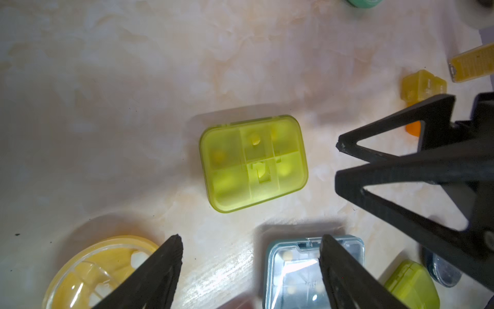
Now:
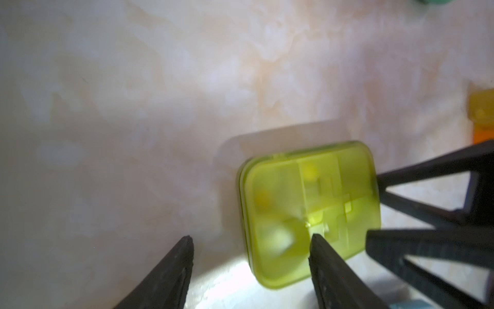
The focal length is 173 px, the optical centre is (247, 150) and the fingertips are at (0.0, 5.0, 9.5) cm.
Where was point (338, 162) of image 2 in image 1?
[271, 129]
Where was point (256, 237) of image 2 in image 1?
[211, 178]
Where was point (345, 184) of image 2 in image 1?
[276, 144]
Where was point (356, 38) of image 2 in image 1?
[294, 39]
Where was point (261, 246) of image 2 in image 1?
[215, 185]
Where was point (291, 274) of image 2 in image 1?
[237, 203]
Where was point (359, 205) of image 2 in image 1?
[287, 158]
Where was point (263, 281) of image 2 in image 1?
[217, 208]
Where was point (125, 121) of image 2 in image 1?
[120, 106]
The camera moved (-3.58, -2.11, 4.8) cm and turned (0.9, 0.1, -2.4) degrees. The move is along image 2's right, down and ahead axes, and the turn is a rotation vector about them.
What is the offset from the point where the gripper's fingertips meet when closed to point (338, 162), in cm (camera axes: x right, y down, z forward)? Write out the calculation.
Same point in image 1: (271, 129)
Lens distortion: small
Corrected for the turn = (271, 129) rotated by (-0.9, -0.1, 2.4) degrees = (271, 133)
Disparity in x = 271 - 338 = -67 px
Pixels from centre = 271 - 247 = 24 px
Depth = (focal length * move right - pixels from centre * move ahead) / disparity = (173 * (-3.58) - 24 * 4.8) / (-67) = (-619.34 - 115.2) / (-67) = -734.54 / (-67) = 11.0 cm
Right of the camera = (x - centre x) * depth / focal length = (338 - 247) * 11.0 / 173 = 5.8 cm
Down from the camera = (y - centre y) * depth / focal length = (162 - 150) * 11.0 / 173 = 0.8 cm
From the fingertips = (right, down, depth) - fingertips = (5.8, 0.8, 11.0) - (0.0, 5.0, 9.5) = (5.8, -4.2, 1.5) cm
Would closing now pinch that exact spot? no
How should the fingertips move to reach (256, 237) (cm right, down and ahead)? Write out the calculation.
Same point in image 1: (211, 178)
Lens distortion: small
Corrected for the turn = (211, 178) rotated by (-0.9, -0.1, 2.4) degrees = (209, 179)
Disparity in y = 179 - 237 = -58 px
Pixels from centre = 179 - 150 = 29 px
Depth = (focal length * move down - pixels from centre * move ahead) / disparity = (173 * (-2.11) - 29 * 4.8) / (-58) = (-365.03 - 139.2) / (-58) = -504.23 / (-58) = 8.7 cm
Right of the camera ~ 0.5 cm
Down from the camera ~ 4.1 cm
From the fingertips = (right, down, depth) - fingertips = (0.5, 4.1, 8.7) - (0.0, 5.0, 9.5) = (0.5, -0.9, -0.8) cm
Would closing now pinch that exact spot? maybe
